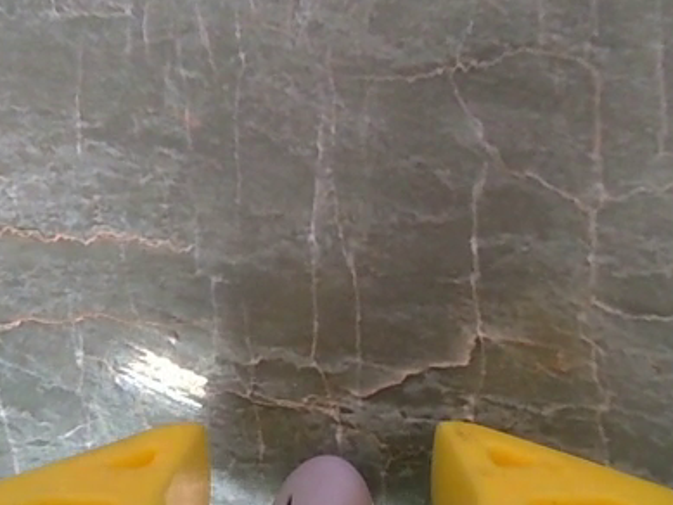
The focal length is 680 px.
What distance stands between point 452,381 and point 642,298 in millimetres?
27

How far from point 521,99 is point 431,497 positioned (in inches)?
2.21

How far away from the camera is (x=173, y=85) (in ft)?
0.304

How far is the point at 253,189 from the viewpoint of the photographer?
0.094 m

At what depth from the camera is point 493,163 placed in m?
0.086

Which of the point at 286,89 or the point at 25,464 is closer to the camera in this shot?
the point at 286,89

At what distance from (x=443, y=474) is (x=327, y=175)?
41 mm

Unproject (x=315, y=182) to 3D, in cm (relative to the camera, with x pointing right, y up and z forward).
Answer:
(-0.3, 1.0, 9.1)

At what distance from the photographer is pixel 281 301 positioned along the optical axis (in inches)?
3.80

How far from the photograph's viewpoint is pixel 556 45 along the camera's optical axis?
0.081 meters

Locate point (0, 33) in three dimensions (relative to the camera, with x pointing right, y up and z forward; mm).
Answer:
(-50, 33, 97)

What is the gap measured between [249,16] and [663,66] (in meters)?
0.052

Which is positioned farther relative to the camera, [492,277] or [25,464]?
[25,464]

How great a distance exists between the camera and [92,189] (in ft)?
0.325

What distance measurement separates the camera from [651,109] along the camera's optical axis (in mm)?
80

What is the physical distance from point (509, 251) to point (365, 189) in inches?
0.80

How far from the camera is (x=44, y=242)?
0.338ft

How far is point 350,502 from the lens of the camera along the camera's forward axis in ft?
0.305

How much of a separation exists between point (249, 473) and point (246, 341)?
21 millimetres

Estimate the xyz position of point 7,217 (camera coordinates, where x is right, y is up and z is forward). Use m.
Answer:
(-0.051, 0.006, 0.103)
